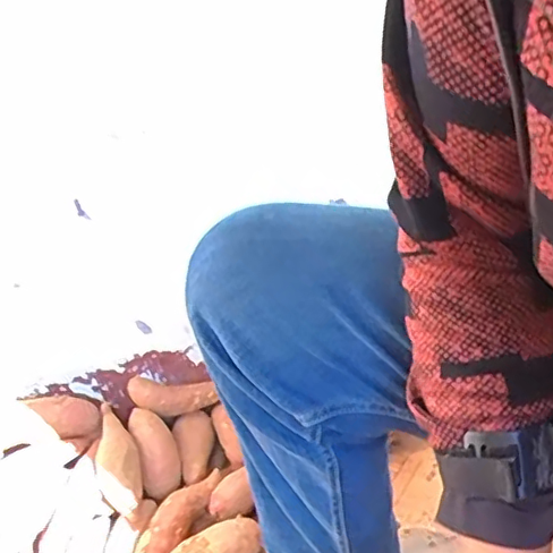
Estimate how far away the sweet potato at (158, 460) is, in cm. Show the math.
Endpoints: (136, 407), (161, 500)
Physical size ≈ 12.4 cm
Size in pixels = √((161 − 136)² + (500 − 407)²) = 96 px
Focal length ≈ 650 px
Distance = focal length × physical size / size in pixels = 650 × 12.4 / 96 = 84.0 cm
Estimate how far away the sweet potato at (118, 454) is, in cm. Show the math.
Endpoints: (109, 407), (122, 516)
Physical size ≈ 13.8 cm
Size in pixels = √((122 − 109)² + (516 − 407)²) = 110 px
Distance = focal length × physical size / size in pixels = 650 × 13.8 / 110 = 81.5 cm
